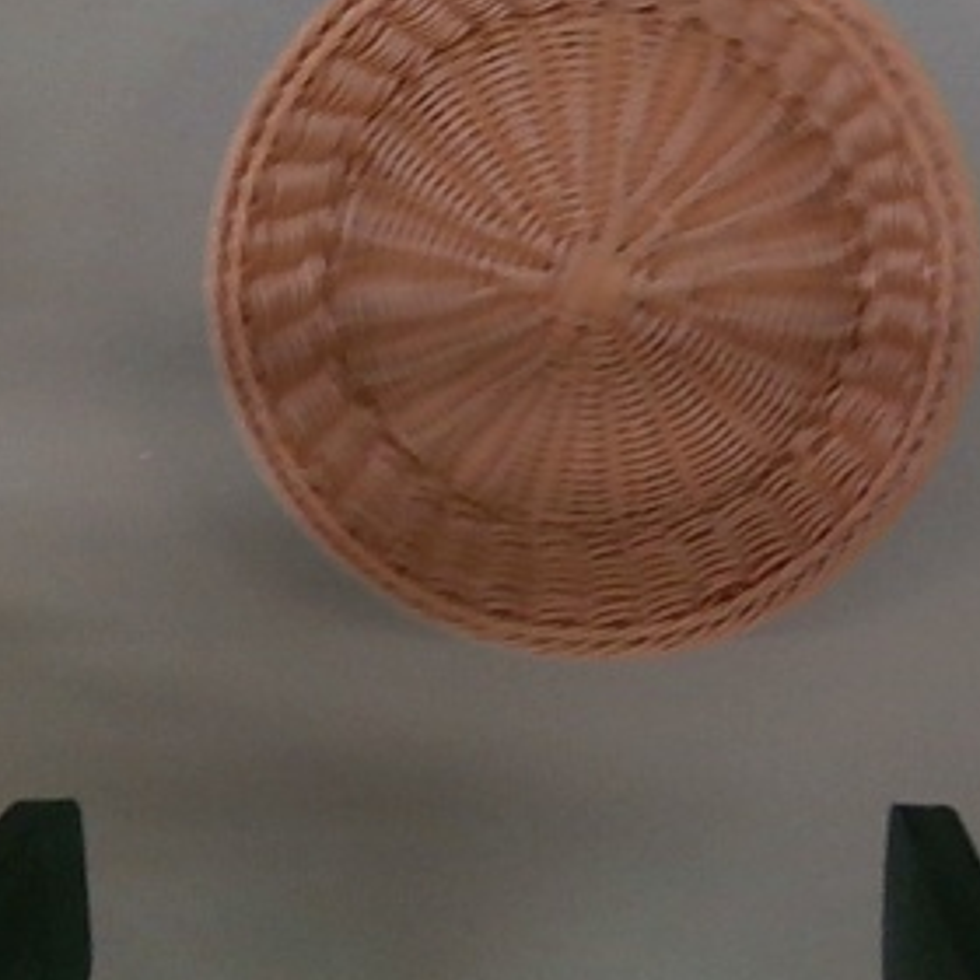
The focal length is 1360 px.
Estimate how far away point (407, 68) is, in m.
0.53
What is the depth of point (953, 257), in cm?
50.7
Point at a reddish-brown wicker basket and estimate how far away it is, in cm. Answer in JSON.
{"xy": [593, 246], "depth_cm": 56.0}
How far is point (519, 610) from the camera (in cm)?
55.5
